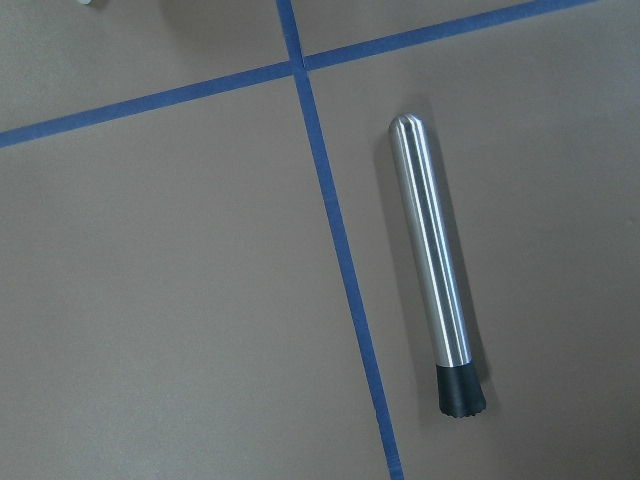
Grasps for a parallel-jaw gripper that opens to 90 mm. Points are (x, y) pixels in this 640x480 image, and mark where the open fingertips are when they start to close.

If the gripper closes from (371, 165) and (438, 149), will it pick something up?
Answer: No

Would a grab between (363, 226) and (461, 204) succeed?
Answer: No

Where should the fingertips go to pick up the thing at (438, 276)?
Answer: [[399, 271], [464, 258]]

